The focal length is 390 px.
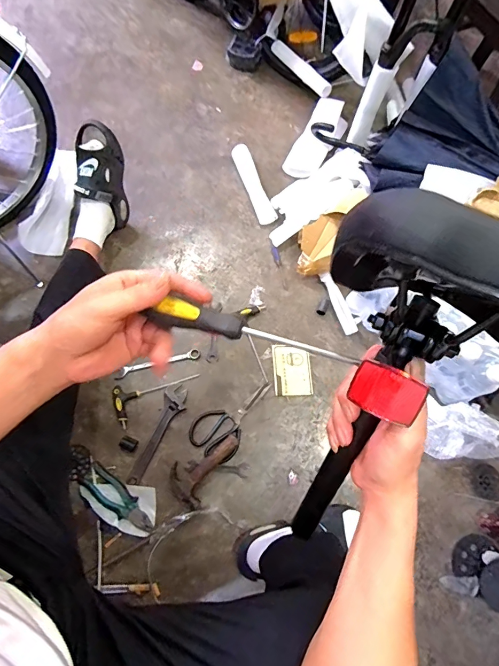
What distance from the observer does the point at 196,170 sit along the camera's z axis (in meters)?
1.183

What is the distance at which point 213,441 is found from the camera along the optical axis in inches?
35.61

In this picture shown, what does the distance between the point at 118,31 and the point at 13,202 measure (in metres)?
0.796

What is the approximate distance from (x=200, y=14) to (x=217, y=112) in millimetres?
462

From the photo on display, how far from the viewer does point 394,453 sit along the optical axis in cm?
31.4

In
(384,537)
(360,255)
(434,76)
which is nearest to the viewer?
(360,255)

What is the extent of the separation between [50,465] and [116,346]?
372 mm

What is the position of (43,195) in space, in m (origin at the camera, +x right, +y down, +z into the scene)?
(-0.546, -0.364, 1.028)

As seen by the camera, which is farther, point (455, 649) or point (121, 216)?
point (121, 216)

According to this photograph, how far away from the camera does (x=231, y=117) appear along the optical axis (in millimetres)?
1243

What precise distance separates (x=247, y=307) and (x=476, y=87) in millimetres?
746

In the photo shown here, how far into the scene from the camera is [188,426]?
91.2 centimetres

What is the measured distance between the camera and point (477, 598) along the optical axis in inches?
32.51

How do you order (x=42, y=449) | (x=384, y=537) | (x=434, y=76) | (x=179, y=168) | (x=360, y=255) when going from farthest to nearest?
(x=179, y=168)
(x=434, y=76)
(x=42, y=449)
(x=384, y=537)
(x=360, y=255)

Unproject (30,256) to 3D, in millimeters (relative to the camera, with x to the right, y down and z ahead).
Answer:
(-572, -201, 1016)

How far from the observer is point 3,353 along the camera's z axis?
1.117ft

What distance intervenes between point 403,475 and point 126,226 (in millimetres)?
968

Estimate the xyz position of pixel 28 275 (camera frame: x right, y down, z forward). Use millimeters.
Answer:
(-564, -148, 989)

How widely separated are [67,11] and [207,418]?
1.530 metres

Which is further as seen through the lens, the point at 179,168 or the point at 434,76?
the point at 179,168

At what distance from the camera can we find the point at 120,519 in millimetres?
825

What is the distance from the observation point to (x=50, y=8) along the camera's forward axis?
1.377 meters
